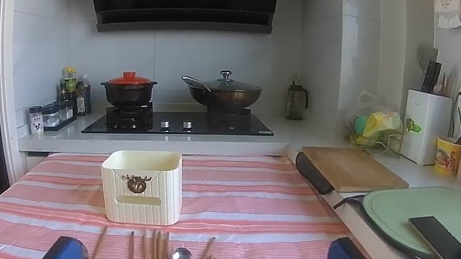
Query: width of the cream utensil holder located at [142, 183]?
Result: I'd say 166 millimetres.
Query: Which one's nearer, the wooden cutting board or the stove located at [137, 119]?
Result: The wooden cutting board is in front.
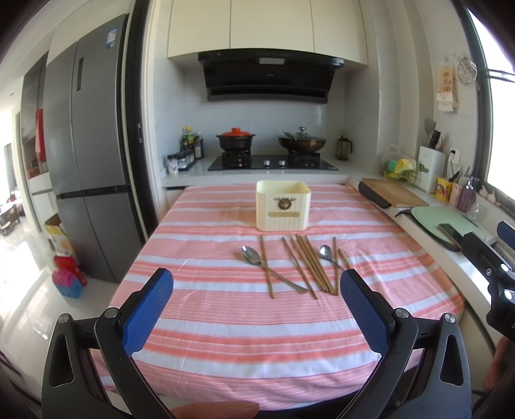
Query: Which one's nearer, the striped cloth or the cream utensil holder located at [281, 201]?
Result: The striped cloth is in front.
